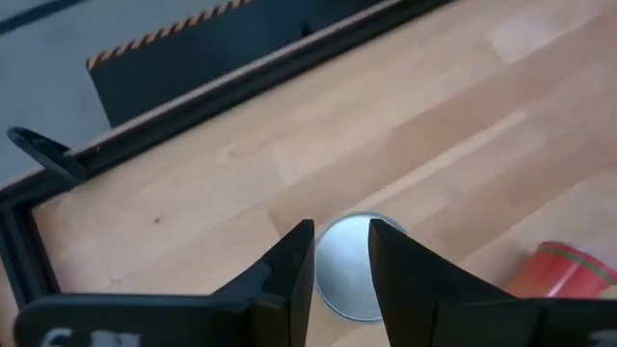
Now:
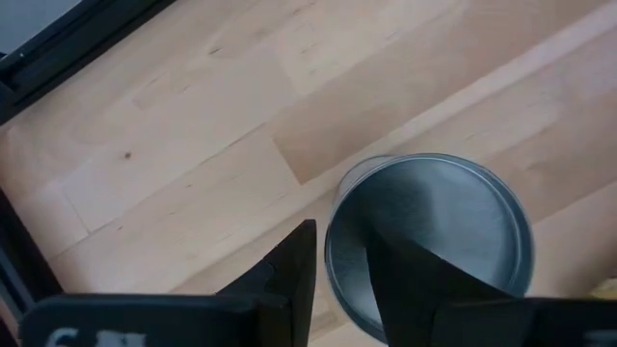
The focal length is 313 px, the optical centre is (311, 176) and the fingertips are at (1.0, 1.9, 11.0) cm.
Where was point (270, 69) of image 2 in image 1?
[268, 167]
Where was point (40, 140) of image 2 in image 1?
[88, 207]
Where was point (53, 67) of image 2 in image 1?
[115, 157]
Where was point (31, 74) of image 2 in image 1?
[99, 160]
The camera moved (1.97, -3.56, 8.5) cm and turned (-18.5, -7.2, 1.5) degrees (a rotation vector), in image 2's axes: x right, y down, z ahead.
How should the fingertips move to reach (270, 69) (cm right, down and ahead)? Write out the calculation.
Same point in image 1: (268, 167)
Lens distortion: small
With the camera's turn undone = (268, 167) rotated by (18.5, 7.2, -1.5) degrees = (305, 62)
Shift in x = 305 - 270 = 35 px
Pixels from centre = 305 - 311 = -6 px
Depth = (focal length * move right - pixels from centre * move ahead) / shift = (313 * 1.97 - (-6) * 8.5) / 35 = (616.61 - (-51)) / 35 = 667.61 / 35 = 19.1 cm
Right of the camera = (x - centre x) * depth / focal length = (270 - 311) * 19.1 / 313 = -2.5 cm
Down from the camera = (y - centre y) * depth / focal length = (69 - 176) * 19.1 / 313 = -6.5 cm
Offset = (right, down, depth) - fingertips = (-2.5, -6.5, 19.1) - (1.0, 1.9, 11.0) = (-3.5, -8.4, 8.1) cm
Would closing now pinch that exact spot? no
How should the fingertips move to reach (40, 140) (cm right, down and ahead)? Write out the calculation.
Same point in image 1: (88, 207)
Lens distortion: small
With the camera's turn undone = (88, 207) rotated by (18.5, 7.2, -1.5) degrees = (139, 111)
Shift in x = 139 - 40 = 99 px
Pixels from centre = 139 - 311 = -172 px
Depth = (focal length * move right - pixels from centre * move ahead) / shift = (313 * 1.97 - (-172) * 8.5) / 99 = (616.61 - (-1462)) / 99 = 2078.61 / 99 = 21.0 cm
Right of the camera ≈ -18.4 cm
Down from the camera ≈ -2.5 cm
Offset = (right, down, depth) - fingertips = (-18.4, -2.5, 21.0) - (1.0, 1.9, 11.0) = (-19.4, -4.4, 10.0) cm
Would closing now pinch that exact spot? no
